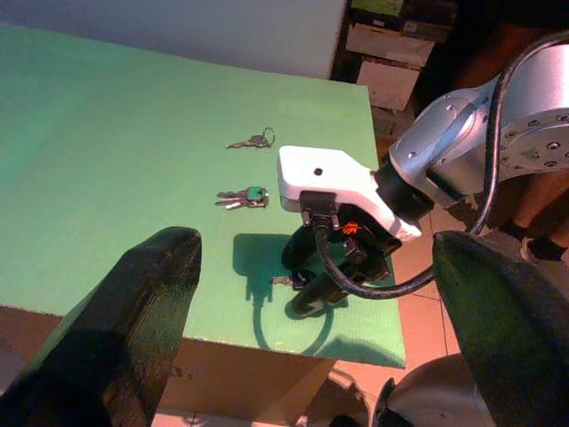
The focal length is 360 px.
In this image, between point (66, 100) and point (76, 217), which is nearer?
point (76, 217)

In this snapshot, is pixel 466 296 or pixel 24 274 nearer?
pixel 466 296

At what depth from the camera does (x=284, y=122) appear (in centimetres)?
49.0

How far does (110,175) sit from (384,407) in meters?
0.455

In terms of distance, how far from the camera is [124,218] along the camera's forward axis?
33.4cm

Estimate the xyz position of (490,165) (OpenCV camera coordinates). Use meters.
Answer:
(0.098, -0.027, 0.174)

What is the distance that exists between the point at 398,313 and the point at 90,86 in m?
0.475

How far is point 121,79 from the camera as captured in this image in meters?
0.496

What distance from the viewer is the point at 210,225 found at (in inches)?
13.65

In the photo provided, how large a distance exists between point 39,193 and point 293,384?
361 mm

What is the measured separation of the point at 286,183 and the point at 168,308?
150 mm

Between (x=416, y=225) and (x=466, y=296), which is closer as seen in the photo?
(x=466, y=296)

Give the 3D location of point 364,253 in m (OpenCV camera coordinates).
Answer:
(0.053, 0.024, 0.252)

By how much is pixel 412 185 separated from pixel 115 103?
1.313 feet

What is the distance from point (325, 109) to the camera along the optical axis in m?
0.532

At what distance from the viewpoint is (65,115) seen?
16.66 inches

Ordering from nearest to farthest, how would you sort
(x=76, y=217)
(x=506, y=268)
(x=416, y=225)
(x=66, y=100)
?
(x=506, y=268) → (x=416, y=225) → (x=76, y=217) → (x=66, y=100)

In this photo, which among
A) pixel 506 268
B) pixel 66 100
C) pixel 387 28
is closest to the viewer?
pixel 506 268

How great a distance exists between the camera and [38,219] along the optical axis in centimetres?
31.6

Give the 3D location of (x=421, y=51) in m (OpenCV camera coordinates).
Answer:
(0.355, -0.454, 0.951)

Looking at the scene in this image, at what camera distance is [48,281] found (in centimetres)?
27.9

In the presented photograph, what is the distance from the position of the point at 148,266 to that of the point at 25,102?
484mm

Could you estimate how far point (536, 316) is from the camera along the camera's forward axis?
0.061 meters
